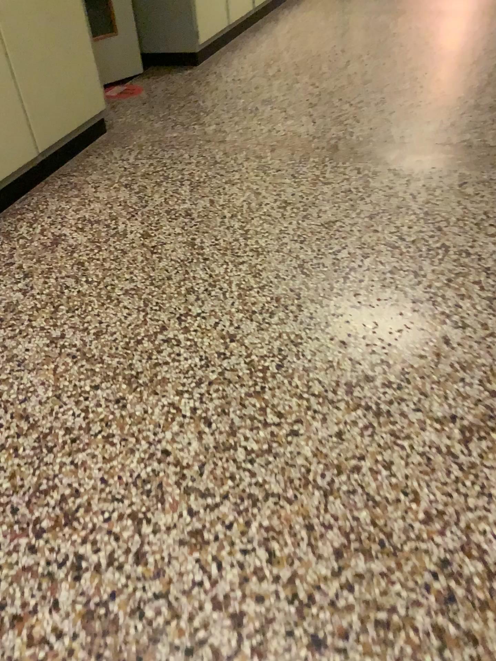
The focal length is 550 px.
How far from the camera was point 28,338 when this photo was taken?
5.97 ft

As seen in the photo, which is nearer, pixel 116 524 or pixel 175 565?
pixel 175 565

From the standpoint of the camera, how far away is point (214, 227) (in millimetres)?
2301

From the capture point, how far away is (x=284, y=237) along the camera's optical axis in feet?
7.22

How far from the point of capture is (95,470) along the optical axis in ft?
4.59

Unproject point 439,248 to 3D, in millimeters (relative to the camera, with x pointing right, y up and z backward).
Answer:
(725, 285, -2064)

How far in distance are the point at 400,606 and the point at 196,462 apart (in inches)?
22.6

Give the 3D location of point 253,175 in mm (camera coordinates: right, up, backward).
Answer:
(31, 719, -2660)

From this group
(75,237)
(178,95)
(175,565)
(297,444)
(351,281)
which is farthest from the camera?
(178,95)

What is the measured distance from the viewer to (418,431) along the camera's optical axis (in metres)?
1.42

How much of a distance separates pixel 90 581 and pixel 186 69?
386cm

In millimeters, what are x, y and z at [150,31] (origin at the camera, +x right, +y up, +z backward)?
(-715, 2156, -4035)

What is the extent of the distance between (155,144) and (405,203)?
1.47 metres

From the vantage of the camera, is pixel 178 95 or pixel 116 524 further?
pixel 178 95

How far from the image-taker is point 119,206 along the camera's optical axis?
249cm

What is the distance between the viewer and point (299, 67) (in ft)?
13.2

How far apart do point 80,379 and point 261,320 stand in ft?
1.97

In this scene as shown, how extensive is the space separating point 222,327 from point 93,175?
1.42 meters

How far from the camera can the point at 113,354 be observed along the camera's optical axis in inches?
68.2

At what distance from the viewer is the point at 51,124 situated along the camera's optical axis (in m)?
2.65

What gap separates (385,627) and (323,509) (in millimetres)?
278

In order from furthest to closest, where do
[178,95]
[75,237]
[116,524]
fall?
[178,95], [75,237], [116,524]

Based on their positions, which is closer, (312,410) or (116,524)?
(116,524)
